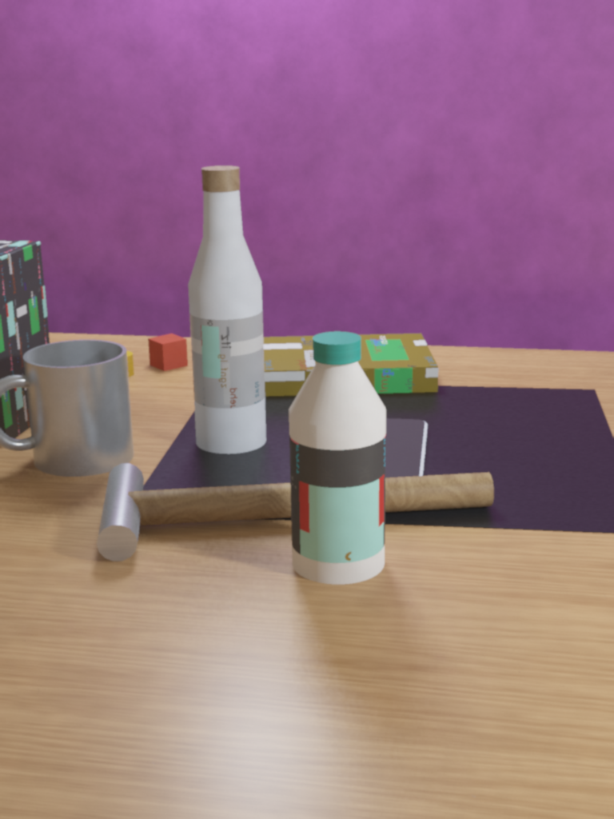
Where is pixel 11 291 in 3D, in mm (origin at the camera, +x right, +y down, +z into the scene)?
(-252, -101, 938)

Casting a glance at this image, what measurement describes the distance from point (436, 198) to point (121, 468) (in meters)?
0.678

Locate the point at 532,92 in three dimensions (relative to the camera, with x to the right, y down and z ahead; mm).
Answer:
(264, -372, 1289)

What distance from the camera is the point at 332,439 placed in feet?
2.194

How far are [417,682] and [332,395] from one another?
179mm

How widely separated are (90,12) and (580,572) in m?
0.977

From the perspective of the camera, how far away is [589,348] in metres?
1.375

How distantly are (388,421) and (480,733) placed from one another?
0.441 metres

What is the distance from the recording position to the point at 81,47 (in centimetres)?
136.5

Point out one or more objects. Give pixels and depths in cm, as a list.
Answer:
- hammer (255, 503): 77.8 cm

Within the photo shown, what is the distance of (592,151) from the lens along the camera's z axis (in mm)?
1299

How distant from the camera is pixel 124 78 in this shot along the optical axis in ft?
4.490

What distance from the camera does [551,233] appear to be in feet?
4.389

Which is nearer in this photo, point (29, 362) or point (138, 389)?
point (29, 362)

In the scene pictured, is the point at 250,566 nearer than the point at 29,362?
Yes

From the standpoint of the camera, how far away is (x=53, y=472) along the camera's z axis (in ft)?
2.888

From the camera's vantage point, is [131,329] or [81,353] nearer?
[81,353]

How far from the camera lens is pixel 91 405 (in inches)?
33.92
